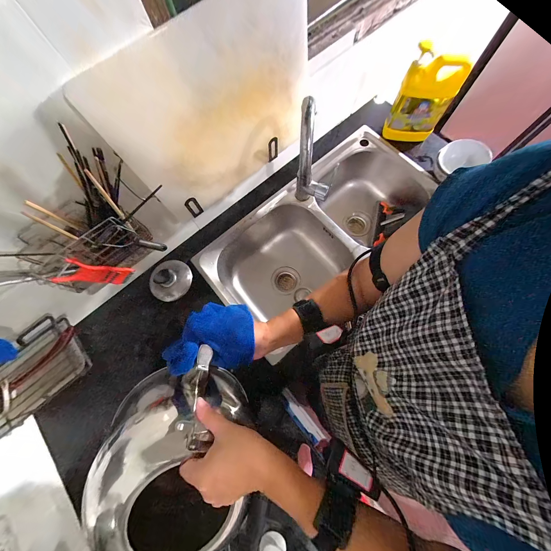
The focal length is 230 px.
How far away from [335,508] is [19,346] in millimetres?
751

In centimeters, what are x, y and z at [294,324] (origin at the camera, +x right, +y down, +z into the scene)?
(3.0, 7.6, 36.3)

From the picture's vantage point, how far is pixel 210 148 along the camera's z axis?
1.641 feet

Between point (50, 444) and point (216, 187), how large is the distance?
2.559 ft

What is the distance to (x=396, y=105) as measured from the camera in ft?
2.174

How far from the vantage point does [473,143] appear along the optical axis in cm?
63.5

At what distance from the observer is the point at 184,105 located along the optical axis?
418 mm

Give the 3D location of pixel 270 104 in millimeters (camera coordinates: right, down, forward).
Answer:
(-11, -382, 519)

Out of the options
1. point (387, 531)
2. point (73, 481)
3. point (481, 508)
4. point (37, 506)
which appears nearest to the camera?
point (481, 508)

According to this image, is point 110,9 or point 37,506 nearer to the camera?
point 110,9

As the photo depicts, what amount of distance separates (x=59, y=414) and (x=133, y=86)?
0.774 m

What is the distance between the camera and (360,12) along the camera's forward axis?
53.6 centimetres

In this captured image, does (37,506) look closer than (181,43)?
No

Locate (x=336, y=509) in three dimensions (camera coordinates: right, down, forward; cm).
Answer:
(7.0, 26.7, 26.6)

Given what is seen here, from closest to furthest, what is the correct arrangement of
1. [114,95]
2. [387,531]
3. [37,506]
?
[387,531] < [114,95] < [37,506]

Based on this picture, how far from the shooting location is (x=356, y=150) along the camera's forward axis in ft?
2.490

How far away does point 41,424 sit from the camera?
604mm

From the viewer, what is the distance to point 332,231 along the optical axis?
2.319 ft

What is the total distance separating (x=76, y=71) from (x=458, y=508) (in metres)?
0.641

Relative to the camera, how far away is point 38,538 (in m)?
0.473

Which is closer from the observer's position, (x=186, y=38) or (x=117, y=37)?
(x=117, y=37)

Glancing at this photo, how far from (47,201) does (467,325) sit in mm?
614

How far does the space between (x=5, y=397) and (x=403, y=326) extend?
79.6 cm
